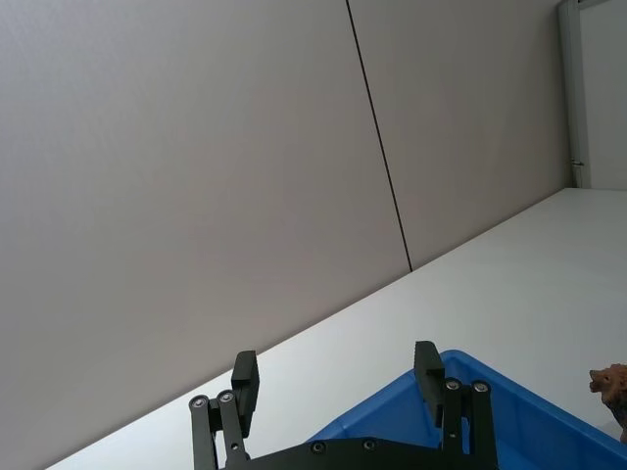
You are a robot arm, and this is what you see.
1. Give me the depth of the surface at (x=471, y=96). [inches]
roughly 25.3 in
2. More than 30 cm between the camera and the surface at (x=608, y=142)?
yes
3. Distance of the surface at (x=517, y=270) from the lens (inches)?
roughly 22.1 in
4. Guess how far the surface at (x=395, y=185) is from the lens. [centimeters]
roughly 61.0 cm
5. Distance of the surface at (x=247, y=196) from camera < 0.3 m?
no
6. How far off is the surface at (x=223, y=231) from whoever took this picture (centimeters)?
roughly 50.2 cm
